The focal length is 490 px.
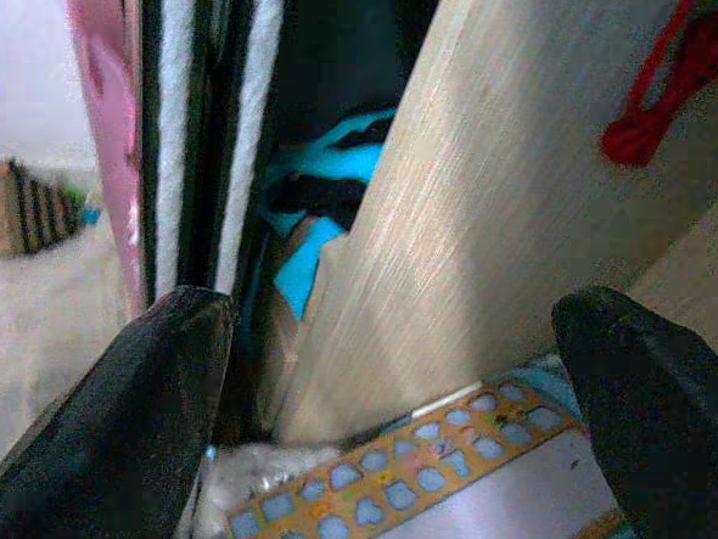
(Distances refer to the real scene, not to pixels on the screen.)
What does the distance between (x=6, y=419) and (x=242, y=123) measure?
30.43 inches

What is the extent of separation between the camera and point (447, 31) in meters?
0.239

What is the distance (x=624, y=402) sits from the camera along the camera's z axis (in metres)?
0.077

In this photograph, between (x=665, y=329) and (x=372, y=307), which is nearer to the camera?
(x=665, y=329)

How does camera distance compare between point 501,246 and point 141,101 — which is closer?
point 141,101

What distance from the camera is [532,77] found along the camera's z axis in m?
0.269

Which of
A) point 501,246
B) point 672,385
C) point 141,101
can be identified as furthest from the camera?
point 501,246

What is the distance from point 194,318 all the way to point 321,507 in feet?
1.513

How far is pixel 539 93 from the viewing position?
0.278 metres

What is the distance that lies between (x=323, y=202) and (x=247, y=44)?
0.223 metres

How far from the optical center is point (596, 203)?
0.378 m

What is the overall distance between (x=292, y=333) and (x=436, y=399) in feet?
0.617

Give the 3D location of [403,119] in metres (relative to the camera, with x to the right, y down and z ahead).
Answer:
(0.025, -0.083, 0.276)

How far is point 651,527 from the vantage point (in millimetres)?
72

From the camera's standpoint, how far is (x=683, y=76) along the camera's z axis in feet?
0.943

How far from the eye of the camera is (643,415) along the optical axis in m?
0.073

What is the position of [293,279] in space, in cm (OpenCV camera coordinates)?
(-5.9, 0.9, 44.8)

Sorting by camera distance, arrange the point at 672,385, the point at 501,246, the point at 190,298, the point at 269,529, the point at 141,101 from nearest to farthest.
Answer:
the point at 672,385, the point at 190,298, the point at 141,101, the point at 501,246, the point at 269,529

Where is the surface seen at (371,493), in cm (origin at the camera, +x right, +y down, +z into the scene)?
(1.3, 22.2, 48.7)

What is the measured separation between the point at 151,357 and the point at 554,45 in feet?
0.863

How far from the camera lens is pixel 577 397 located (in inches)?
3.68

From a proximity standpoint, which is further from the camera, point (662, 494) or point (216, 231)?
point (216, 231)

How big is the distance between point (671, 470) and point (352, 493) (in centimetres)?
46.8
